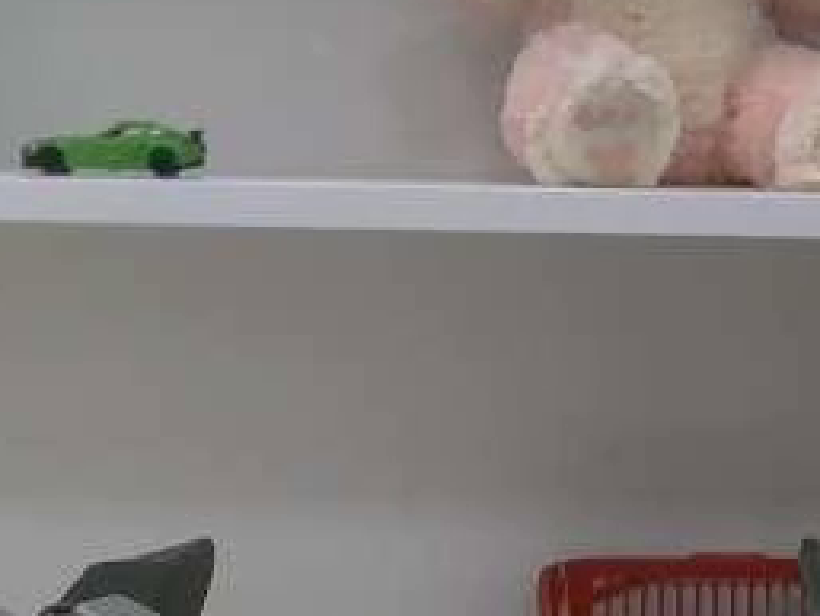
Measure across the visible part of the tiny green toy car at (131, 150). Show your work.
Real size ≈ 8.2 cm
Edges: (20, 150), (205, 150)
Size in pixels = 205 - 20 = 185 px
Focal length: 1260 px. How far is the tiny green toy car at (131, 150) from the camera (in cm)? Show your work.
Distance = focal length · real size / size in pixels = 1260 · 8.2 / 185 = 55.8 cm
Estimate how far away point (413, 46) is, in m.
0.741
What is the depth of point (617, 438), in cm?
76.7
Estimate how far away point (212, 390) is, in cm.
75.6
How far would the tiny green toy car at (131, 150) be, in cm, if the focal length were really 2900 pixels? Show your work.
Distance = focal length · real size / size in pixels = 2900 · 8.2 / 185 = 128.5 cm
